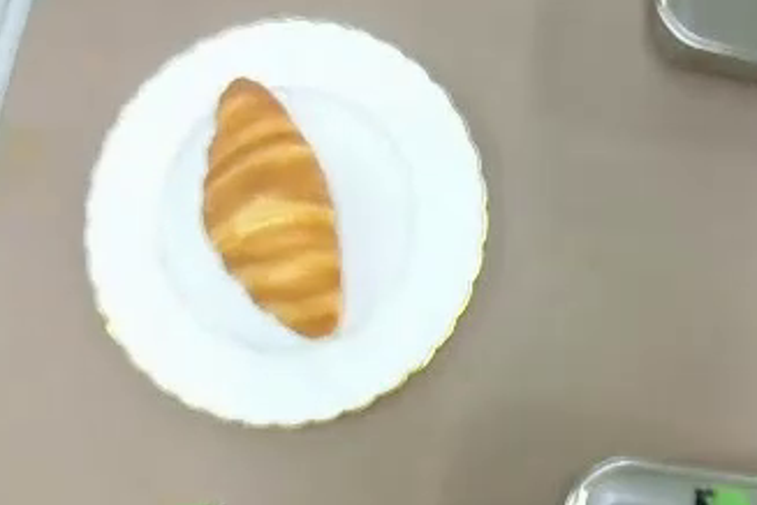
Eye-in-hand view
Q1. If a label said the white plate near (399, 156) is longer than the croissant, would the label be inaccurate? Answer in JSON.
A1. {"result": "no"}

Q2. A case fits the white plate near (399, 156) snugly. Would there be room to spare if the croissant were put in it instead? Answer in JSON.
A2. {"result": "yes"}

